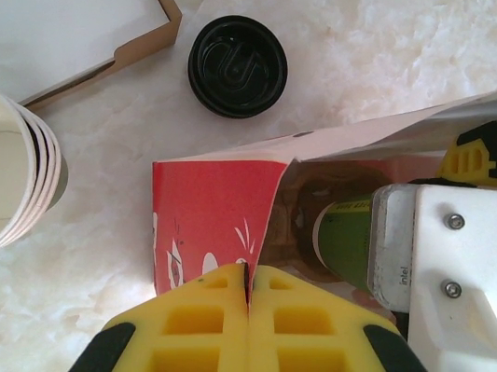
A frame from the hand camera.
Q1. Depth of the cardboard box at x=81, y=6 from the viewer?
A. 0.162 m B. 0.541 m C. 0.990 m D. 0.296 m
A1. D

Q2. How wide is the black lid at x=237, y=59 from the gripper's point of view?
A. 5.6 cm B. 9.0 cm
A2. B

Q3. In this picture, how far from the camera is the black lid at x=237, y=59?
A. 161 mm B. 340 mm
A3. B

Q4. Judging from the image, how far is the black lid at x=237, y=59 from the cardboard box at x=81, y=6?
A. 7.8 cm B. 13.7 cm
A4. B

